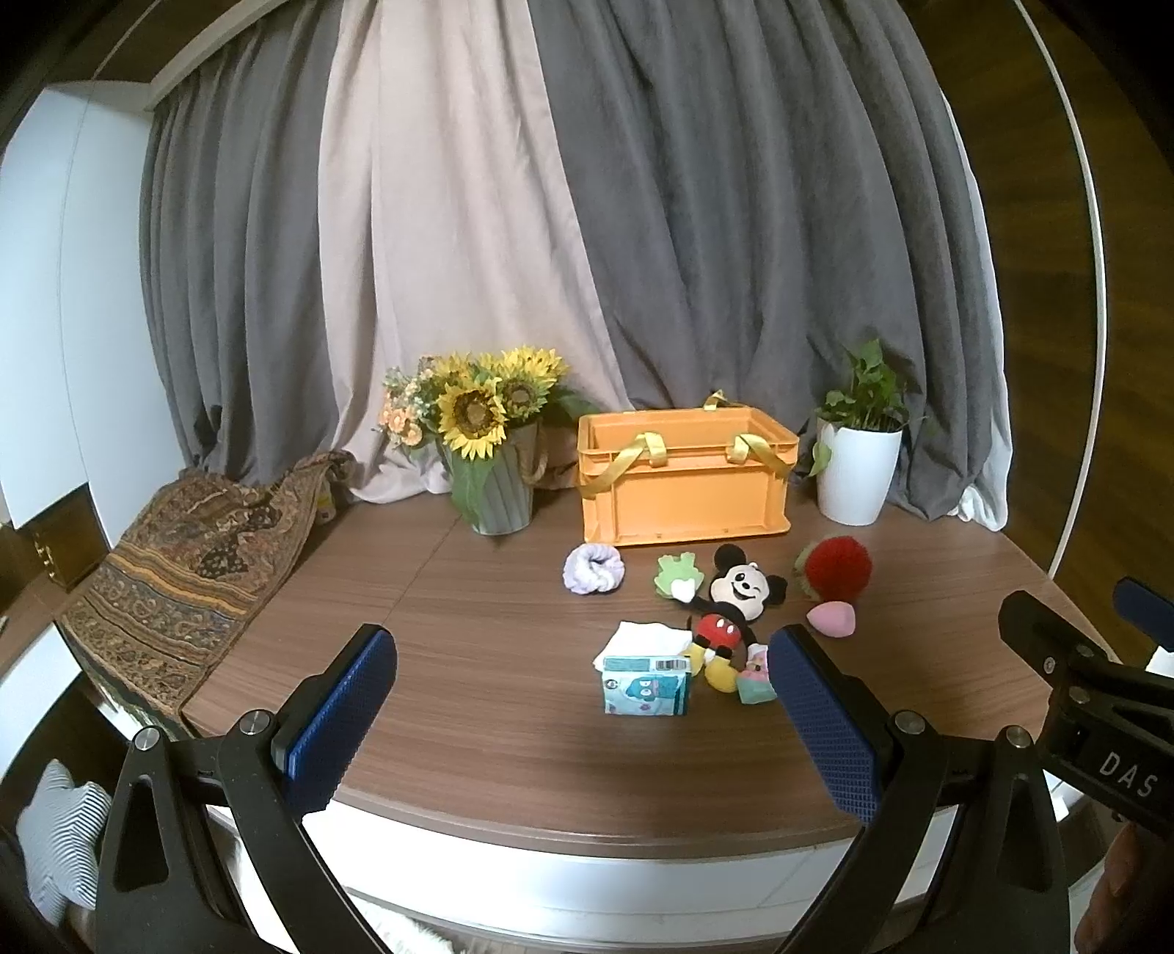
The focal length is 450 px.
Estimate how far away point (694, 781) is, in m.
0.283
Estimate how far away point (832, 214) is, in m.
0.525
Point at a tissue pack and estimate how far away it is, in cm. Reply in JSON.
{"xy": [648, 685], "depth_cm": 33.3}
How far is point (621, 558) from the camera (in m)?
0.580
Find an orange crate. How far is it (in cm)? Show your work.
Location: (683, 478)
Opposite edges: (574, 482), (793, 466)
Size in pixels = √((793 - 574)² + (482 - 466)²) = 220 px
True size ≈ 28.7 cm
Depth = focal length × true size / size in pixels = 450 × 28.7 / 220 = 58.7 cm
